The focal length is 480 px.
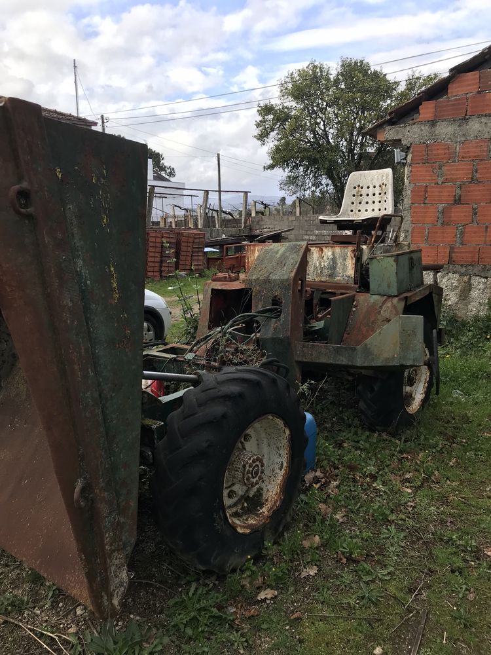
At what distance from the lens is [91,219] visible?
1789 millimetres

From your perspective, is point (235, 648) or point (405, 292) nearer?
point (235, 648)

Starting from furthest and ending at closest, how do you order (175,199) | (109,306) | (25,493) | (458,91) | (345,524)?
(175,199) → (458,91) → (345,524) → (25,493) → (109,306)

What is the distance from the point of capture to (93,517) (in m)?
1.82

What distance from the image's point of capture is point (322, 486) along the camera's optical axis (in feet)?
11.0

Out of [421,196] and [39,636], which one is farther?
[421,196]

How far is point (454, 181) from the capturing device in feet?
21.7

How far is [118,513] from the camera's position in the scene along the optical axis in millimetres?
1899

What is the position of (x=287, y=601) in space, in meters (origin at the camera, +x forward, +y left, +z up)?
(2.35, -0.20, -1.33)

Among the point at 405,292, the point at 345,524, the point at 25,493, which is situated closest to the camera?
the point at 25,493

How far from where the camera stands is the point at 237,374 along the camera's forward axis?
2.41 m

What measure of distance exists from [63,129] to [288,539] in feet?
7.55

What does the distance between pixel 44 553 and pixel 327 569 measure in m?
1.42

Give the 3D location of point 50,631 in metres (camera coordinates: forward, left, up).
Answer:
(2.12, 0.85, -1.33)

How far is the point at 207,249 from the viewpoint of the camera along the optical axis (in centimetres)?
1490

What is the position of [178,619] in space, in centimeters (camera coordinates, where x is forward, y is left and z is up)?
(214, 30, -129)

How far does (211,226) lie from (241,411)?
1801 centimetres

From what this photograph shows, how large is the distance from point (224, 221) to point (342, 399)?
1719cm

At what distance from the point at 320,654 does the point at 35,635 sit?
1.23 metres

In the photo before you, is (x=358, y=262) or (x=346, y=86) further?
(x=346, y=86)

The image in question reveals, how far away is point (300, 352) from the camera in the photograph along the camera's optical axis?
3.54 metres

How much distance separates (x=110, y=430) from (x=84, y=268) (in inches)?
24.9

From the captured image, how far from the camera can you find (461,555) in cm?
271
